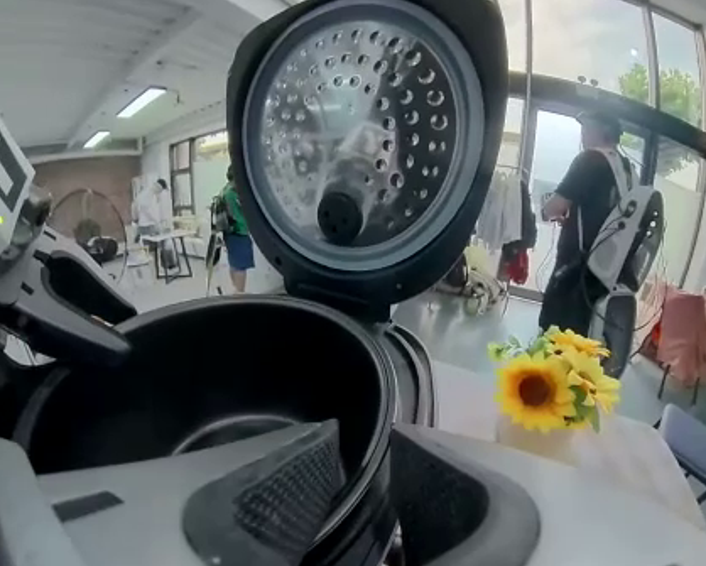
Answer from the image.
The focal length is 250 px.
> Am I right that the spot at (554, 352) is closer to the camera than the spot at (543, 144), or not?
yes
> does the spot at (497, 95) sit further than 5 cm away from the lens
yes
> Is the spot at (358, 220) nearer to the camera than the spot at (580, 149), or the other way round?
It looks like the spot at (358, 220) is nearer.
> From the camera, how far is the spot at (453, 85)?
Roughly 14.1 cm.
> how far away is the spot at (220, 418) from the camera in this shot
That's 18.1 cm.
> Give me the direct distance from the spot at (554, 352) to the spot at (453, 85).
Roughly 30.0 cm.
